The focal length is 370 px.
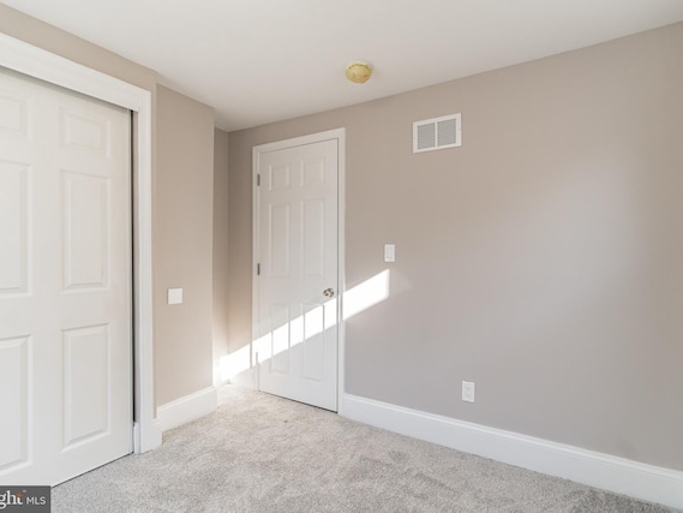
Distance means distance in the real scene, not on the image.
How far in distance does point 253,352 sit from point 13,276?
1896 millimetres

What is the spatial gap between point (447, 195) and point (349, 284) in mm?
965

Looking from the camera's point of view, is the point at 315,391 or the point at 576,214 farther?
the point at 315,391

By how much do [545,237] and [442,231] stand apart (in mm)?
612

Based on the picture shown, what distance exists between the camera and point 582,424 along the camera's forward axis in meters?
1.98

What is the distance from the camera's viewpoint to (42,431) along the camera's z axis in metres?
1.91

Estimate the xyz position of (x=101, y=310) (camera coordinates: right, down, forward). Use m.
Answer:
(-1.37, 0.31, 2.15)

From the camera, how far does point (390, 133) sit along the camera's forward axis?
2.64 metres

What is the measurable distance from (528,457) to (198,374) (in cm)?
231

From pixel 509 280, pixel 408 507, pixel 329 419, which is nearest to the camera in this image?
pixel 408 507

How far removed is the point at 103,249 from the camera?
2.16m

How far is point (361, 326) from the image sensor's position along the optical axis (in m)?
2.77

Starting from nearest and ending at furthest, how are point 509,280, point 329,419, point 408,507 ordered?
point 408,507 → point 509,280 → point 329,419

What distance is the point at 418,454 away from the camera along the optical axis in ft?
7.46

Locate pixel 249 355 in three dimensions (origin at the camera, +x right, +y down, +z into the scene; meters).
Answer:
(-0.84, 0.90, 3.41)

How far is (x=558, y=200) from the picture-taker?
2.06m

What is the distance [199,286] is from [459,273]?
1913 mm

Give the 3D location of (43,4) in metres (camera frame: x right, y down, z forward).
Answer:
(-1.37, -1.16, 1.75)

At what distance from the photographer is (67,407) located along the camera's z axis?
200cm

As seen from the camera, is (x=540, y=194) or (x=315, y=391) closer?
(x=540, y=194)

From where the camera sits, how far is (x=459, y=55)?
2.11m

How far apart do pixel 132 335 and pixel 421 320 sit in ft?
6.06

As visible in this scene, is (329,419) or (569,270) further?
(329,419)
